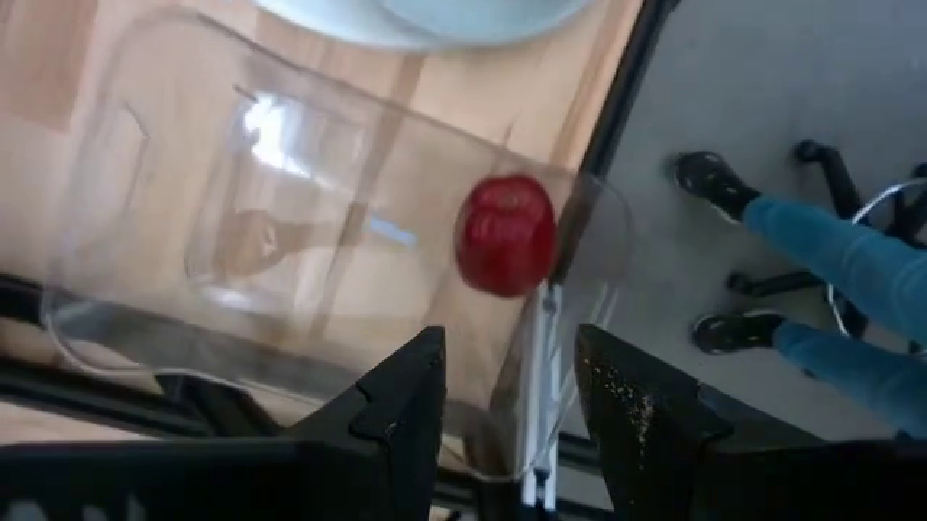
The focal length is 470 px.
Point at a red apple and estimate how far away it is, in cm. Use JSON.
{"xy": [506, 236], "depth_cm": 26.5}
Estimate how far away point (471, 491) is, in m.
0.306
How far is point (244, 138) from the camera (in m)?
0.309
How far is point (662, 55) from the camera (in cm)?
115.5
